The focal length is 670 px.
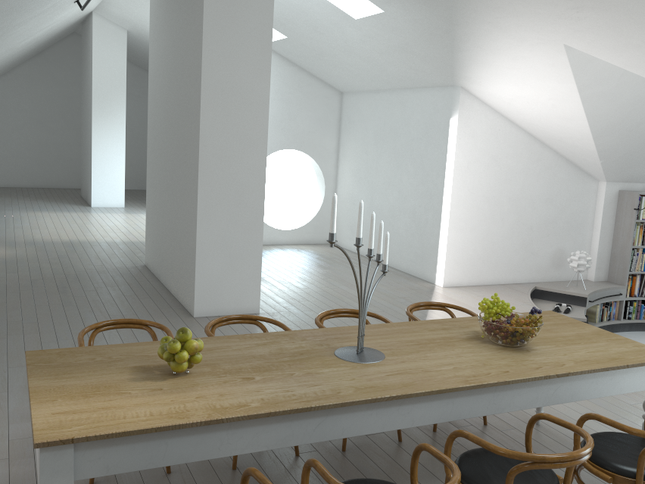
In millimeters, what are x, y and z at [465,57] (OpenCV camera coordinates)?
(1610, -2064, 7506)

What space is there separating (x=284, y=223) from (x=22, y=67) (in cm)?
871

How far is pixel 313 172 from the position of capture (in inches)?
1026

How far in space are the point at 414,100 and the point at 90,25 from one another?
335 inches

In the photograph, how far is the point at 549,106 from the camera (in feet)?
25.6

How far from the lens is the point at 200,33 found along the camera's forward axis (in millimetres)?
6450

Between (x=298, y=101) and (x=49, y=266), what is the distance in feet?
15.6

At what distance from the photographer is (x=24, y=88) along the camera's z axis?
17483 millimetres

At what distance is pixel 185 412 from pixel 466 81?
21.6ft

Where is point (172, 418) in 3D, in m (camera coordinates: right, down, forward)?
(-0.58, 0.68, 2.60)

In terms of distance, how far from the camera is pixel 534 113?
827 centimetres

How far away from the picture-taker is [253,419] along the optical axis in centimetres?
274

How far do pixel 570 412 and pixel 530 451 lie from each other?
1944 millimetres

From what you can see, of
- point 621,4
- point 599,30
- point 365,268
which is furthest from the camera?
point 365,268

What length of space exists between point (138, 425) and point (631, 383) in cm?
266

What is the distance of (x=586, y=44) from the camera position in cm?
595

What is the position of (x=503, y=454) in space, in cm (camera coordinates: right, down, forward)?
(72, 85, 269)

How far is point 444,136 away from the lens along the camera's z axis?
882 centimetres

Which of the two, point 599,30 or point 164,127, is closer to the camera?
point 599,30

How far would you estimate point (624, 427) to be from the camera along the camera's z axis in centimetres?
300

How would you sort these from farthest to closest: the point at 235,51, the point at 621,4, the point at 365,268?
the point at 365,268, the point at 235,51, the point at 621,4

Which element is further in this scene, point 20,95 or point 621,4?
point 20,95

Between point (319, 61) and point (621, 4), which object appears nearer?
point (621, 4)
